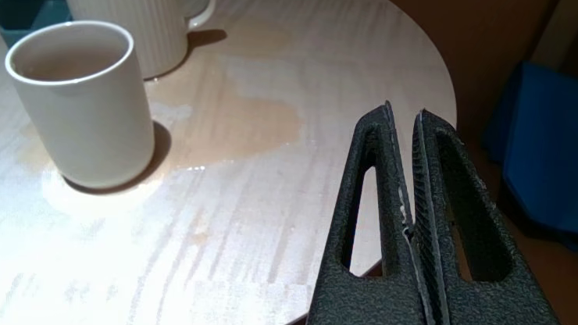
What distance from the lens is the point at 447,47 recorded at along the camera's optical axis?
2.600 feet

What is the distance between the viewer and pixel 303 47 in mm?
523

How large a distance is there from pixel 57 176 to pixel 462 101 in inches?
26.94

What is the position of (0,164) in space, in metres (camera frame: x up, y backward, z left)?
(-0.001, -0.415, 0.214)

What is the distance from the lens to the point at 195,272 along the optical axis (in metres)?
0.335

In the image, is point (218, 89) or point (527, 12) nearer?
point (218, 89)

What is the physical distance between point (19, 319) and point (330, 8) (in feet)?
1.407

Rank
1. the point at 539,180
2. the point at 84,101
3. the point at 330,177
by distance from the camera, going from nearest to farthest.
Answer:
the point at 84,101
the point at 330,177
the point at 539,180

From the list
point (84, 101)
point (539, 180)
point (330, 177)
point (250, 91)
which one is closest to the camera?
point (84, 101)

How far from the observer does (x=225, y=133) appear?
1.412 ft

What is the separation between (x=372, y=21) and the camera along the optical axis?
55.7 centimetres

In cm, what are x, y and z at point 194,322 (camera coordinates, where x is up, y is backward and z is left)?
(-9.4, -31.1, 5.4)

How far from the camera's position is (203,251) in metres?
0.347

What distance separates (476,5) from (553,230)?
355 millimetres

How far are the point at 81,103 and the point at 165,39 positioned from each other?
0.522 ft

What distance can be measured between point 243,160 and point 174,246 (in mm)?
89

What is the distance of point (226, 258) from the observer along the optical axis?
0.342m

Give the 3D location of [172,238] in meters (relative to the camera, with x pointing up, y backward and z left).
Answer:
(-0.051, -0.356, 0.077)

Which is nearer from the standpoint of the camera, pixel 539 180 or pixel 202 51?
pixel 202 51

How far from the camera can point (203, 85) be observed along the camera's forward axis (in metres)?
0.480

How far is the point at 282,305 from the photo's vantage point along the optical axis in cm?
31.5

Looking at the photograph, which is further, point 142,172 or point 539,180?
point 539,180

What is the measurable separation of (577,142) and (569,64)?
0.566 feet
